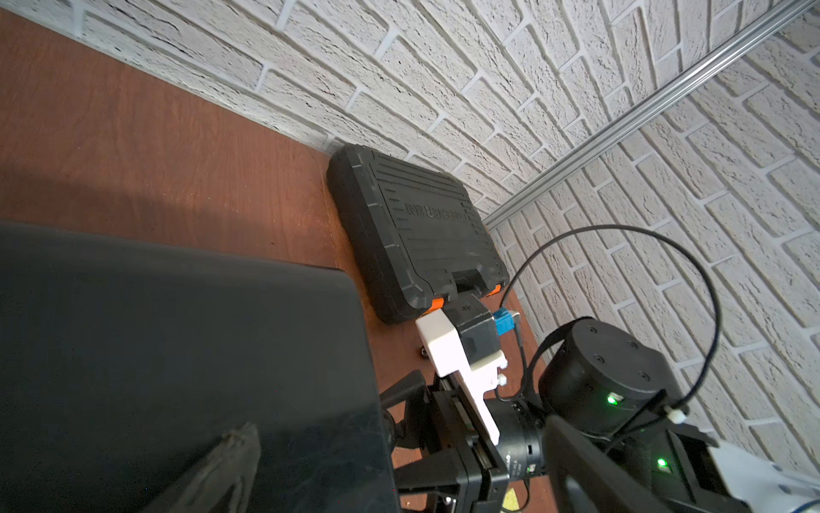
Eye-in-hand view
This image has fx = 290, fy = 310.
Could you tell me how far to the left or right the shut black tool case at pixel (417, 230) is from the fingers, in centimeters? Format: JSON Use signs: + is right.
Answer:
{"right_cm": 2}
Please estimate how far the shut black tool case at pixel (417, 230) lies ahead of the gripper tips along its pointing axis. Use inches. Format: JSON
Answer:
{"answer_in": 14}
